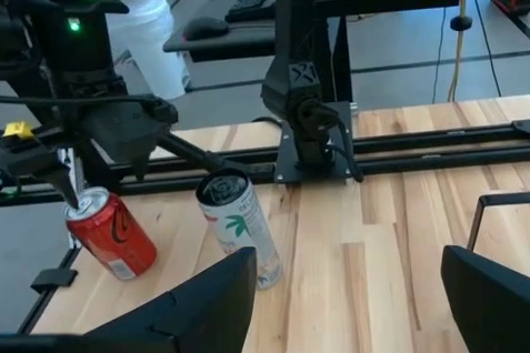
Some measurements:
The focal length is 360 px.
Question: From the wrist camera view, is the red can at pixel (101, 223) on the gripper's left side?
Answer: yes

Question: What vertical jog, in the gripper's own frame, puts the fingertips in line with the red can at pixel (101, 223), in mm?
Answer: 121 millimeters down

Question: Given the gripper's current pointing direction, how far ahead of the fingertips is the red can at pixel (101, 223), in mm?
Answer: 287 millimeters

